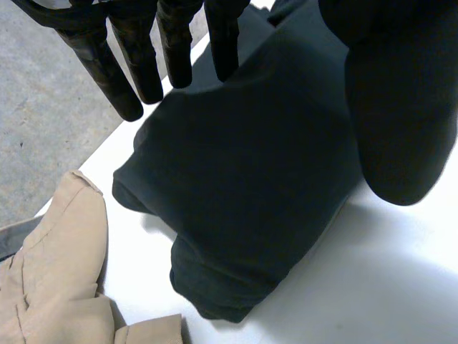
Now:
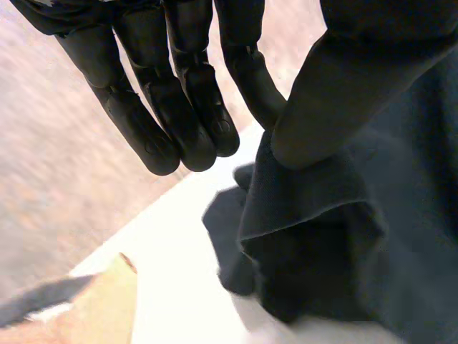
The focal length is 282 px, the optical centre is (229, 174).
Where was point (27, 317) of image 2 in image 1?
out of view
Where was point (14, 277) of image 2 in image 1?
out of view
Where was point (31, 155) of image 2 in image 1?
out of view
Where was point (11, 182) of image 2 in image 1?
out of view
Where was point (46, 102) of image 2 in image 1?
out of view
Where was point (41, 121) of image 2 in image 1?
out of view
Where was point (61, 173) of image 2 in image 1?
out of view
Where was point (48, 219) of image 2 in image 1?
out of view
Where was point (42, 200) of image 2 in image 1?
out of view
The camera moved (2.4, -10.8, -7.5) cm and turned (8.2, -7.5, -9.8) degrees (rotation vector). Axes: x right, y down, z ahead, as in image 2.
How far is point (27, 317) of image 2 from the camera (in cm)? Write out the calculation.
In image 1: out of view, so can't triangulate
Depth ≈ 47.5 cm
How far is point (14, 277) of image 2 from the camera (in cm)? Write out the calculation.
In image 1: out of view, so can't triangulate
Depth ≈ 57.6 cm
